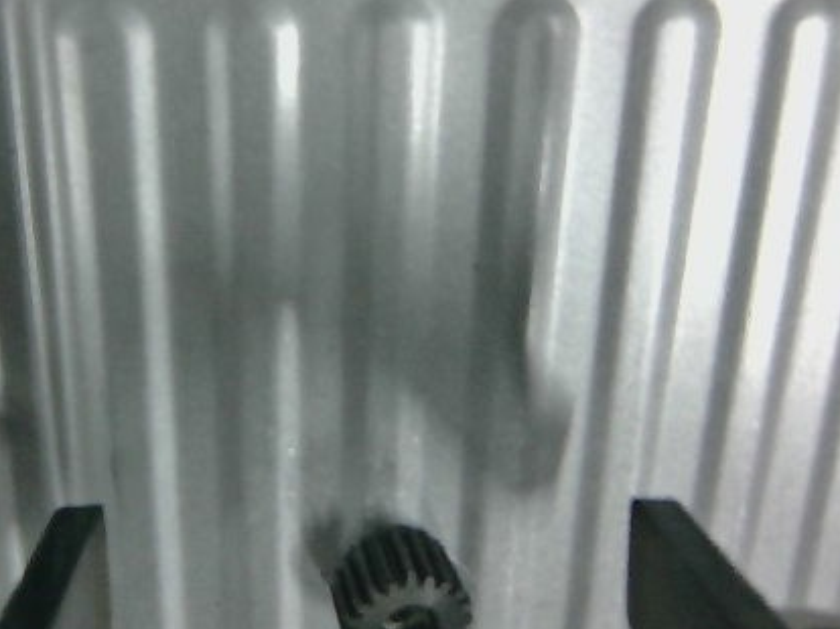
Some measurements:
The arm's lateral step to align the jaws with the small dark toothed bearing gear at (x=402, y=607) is 6 mm right.
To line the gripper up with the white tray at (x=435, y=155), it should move 10 mm right and 65 mm up.
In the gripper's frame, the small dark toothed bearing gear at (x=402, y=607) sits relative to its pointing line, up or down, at 11 mm down.
